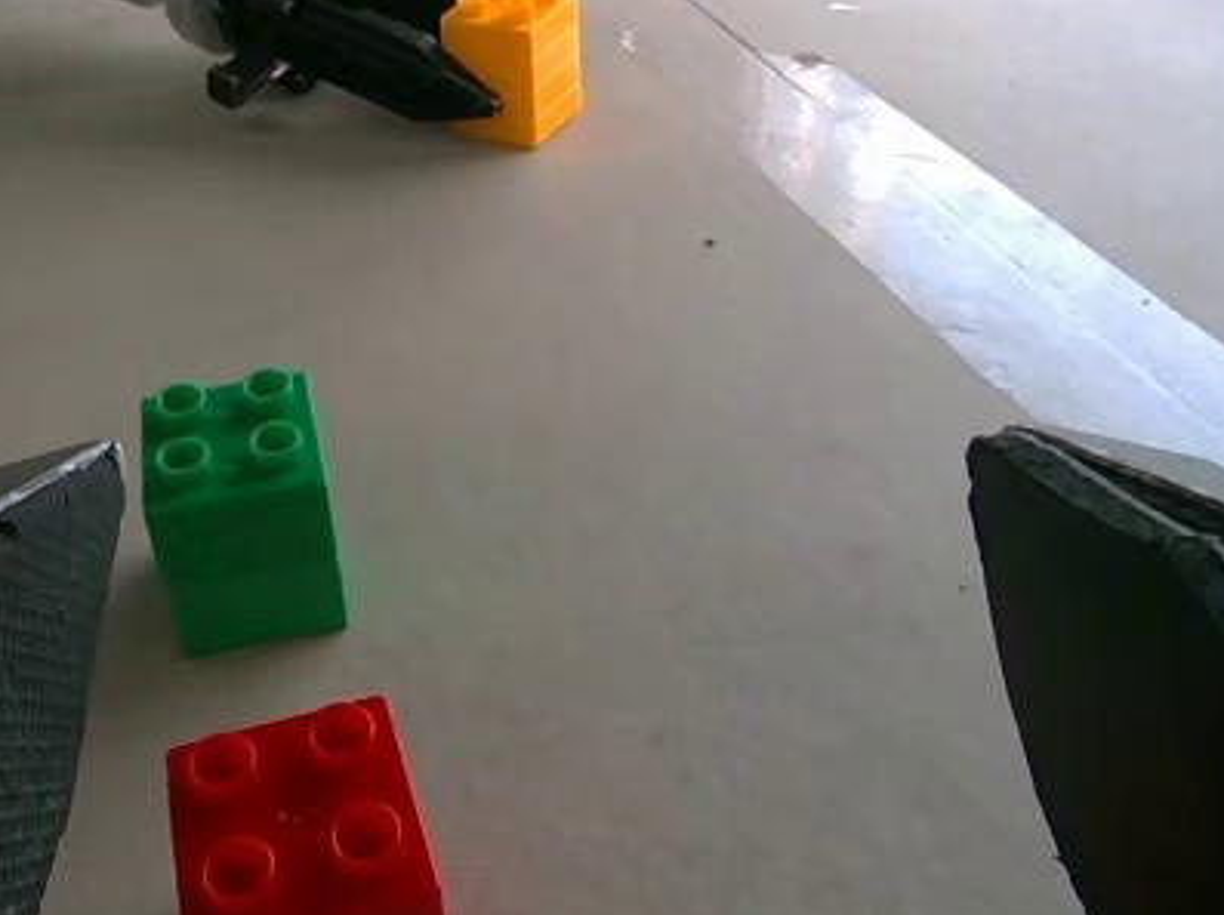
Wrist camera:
Not the length, the width: how wide is the green cube at column 242, row 506?
30 mm
How long is the green cube at column 242, row 506?
48 mm
What distance separates the yellow cube at column 519, row 53 from the green cube at column 242, row 506?
190 mm
distance camera the green cube at column 242, row 506
203 mm
Quick one: depth of the red cube at column 306, row 879?
145 mm
